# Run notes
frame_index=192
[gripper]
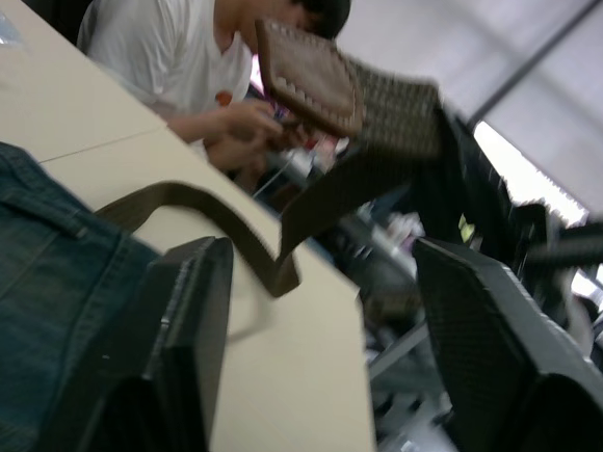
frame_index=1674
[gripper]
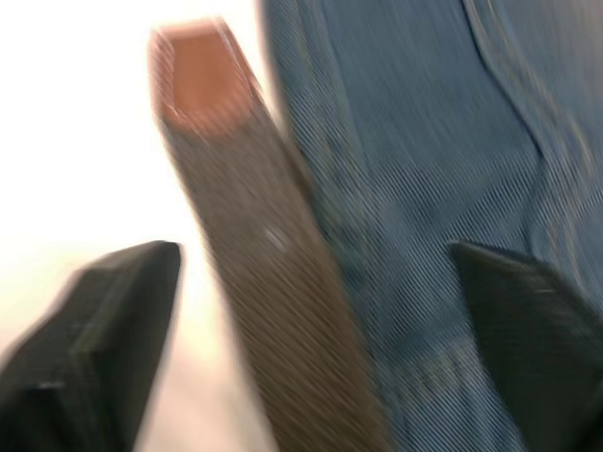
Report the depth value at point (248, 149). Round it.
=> The depth is 5in.
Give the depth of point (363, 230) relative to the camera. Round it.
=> I'd say 5in.
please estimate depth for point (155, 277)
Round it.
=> Close to 3in.
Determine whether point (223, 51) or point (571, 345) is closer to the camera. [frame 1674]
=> That would be point (571, 345).
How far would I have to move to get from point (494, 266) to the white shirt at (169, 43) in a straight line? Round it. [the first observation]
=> roughly 34in
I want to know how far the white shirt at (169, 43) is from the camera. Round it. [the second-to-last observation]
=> Close to 31in.
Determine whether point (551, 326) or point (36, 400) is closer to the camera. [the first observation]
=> That's point (551, 326).
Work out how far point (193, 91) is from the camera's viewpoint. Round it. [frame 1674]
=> Somewhere near 5in.
